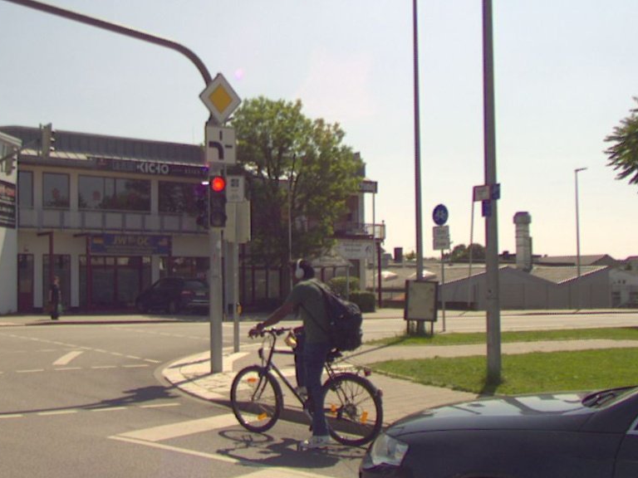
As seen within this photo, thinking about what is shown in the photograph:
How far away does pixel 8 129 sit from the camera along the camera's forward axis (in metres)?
38.0

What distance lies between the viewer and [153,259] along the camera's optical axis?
43.2m

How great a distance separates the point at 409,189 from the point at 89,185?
26.5 m

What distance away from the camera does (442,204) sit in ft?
80.2

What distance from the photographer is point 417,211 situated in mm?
20232

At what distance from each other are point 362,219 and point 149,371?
1608 inches

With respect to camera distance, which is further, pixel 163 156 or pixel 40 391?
pixel 163 156

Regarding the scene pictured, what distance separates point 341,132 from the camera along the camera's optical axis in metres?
43.7

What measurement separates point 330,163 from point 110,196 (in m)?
14.4

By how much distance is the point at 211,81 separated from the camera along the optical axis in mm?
13002

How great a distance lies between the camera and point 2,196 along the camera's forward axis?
34.3m

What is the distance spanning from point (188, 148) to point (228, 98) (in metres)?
32.6

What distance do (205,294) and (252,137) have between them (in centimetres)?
882

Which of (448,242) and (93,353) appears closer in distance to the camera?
(93,353)

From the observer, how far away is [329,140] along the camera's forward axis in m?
42.6

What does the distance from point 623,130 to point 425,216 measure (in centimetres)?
996

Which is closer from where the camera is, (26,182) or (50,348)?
(50,348)

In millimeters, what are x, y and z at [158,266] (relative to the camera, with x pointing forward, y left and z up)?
(43370, 8533, -1436)

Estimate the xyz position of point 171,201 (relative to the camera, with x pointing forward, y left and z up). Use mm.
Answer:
(51596, 9292, 2339)

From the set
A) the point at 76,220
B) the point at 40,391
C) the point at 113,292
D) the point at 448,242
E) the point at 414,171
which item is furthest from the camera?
the point at 113,292

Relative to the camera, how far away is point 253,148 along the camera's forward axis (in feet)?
142

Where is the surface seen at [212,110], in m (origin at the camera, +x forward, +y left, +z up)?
(12.94, 1.69, 1.95)

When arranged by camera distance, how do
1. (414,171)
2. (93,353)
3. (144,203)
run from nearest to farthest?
(93,353) → (414,171) → (144,203)
